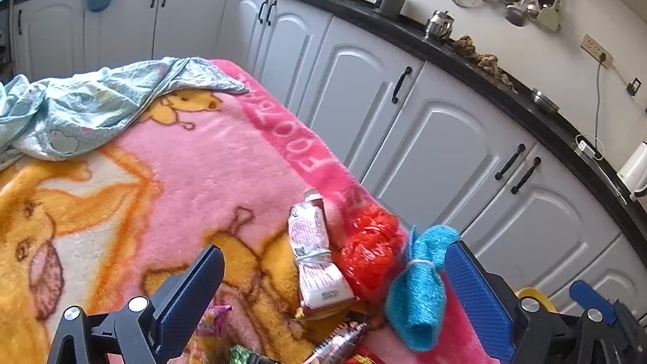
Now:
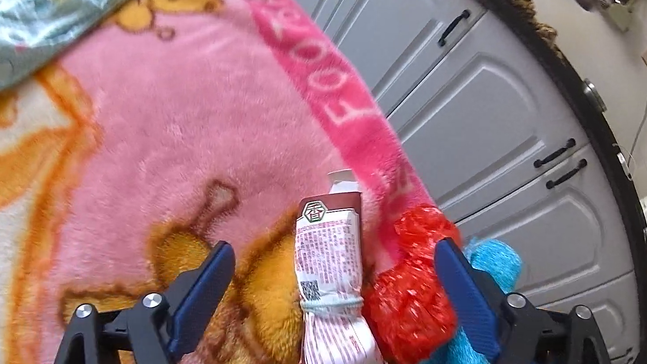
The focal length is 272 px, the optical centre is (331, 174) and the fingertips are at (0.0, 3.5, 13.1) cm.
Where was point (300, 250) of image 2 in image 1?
[291, 233]
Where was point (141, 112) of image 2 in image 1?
[186, 173]
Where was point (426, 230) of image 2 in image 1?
[370, 218]
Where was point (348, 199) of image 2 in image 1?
[314, 202]
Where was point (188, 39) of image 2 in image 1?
[204, 128]
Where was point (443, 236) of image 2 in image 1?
[382, 220]
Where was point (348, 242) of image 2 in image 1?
[317, 222]
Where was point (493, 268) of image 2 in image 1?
[432, 239]
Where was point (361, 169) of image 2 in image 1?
[325, 193]
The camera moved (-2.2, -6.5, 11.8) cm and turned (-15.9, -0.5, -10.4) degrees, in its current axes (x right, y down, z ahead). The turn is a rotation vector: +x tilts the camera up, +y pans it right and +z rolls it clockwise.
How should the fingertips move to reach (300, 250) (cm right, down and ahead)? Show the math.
Same point in image 1: (291, 233)
Lens distortion: small
Without the rotation = (291, 233) rotated by (15.9, 0.5, 10.4) degrees = (291, 149)
Parallax in y = 149 - 250 = -101 px
Pixels from centre = 149 - 174 = -25 px
Depth = (focal length * move down - pixels from centre * move ahead) / parallax = (272 * (-6.5) - (-25) * 11.8) / (-101) = (-1768 - (-295)) / (-101) = -1473 / (-101) = 14.6 cm
Right of the camera = (x - centre x) * depth / focal length = (300 - 331) * 14.6 / 272 = -1.7 cm
Down from the camera = (y - centre y) * depth / focal length = (250 - 174) * 14.6 / 272 = 4.1 cm
From the fingertips = (right, down, depth) - fingertips = (-1.7, 4.1, 14.6) - (0.0, 3.5, 13.1) = (-1.7, 0.6, 1.5) cm
Between the fingers? maybe
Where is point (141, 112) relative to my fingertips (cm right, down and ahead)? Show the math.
Same point in image 1: (186, 173)
Lens distortion: too large to triangulate
Estimated depth: about 15.5 cm
Right of the camera: about -13.5 cm
Down from the camera: about -4.4 cm
From the fingertips = (right, down, depth) - fingertips = (-13.5, -4.4, 15.5) - (0.0, 3.5, 13.1) = (-13.5, -7.9, 2.4) cm
Between the fingers? no
